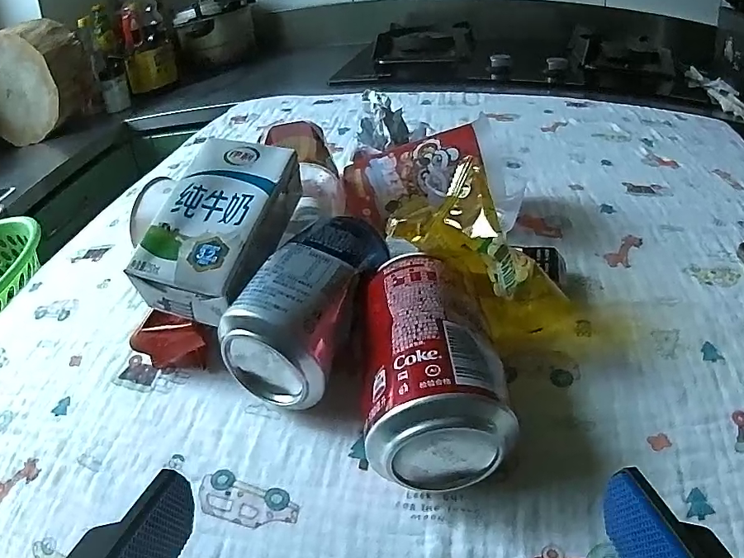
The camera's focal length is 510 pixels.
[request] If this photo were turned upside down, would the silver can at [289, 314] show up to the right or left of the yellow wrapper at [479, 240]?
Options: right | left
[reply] right
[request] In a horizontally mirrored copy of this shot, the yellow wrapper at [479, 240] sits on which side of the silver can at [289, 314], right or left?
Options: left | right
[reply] left
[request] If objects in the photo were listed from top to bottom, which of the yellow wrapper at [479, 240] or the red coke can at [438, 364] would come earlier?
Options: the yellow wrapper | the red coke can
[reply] the yellow wrapper
